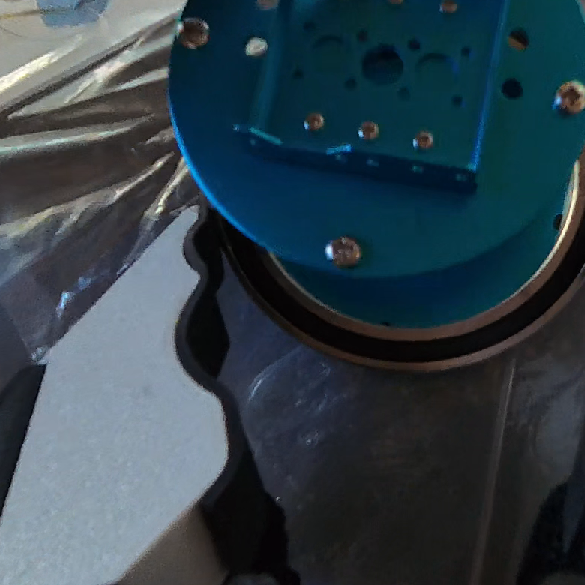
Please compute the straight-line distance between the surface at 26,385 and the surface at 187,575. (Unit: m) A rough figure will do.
0.04
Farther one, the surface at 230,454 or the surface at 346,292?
surface at 346,292
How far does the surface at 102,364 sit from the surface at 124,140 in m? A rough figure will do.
0.09
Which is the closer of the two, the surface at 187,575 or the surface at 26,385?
surface at 187,575
